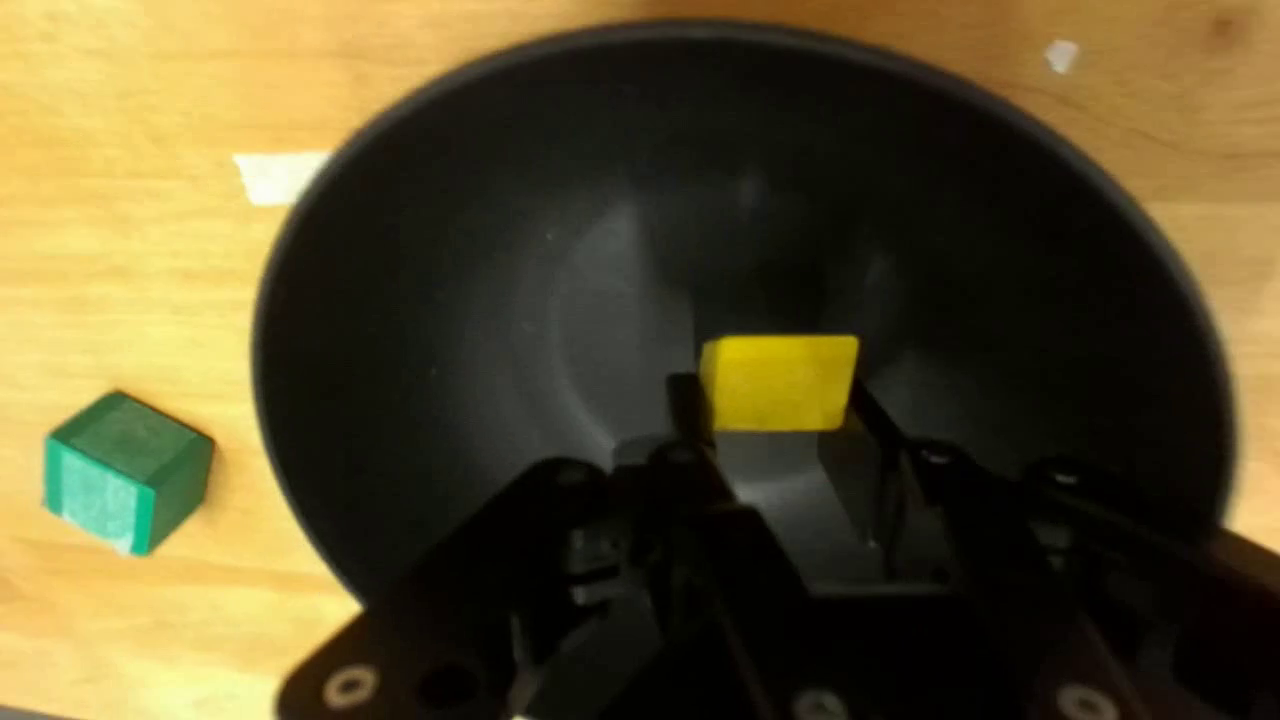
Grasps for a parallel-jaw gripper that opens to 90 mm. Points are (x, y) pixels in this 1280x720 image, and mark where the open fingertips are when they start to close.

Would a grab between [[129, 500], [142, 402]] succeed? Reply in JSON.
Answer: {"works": true}

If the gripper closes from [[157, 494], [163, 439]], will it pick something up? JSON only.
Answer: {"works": false, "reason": "too_narrow"}

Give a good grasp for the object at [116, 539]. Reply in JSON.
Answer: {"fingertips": [[34, 424], [262, 513]]}

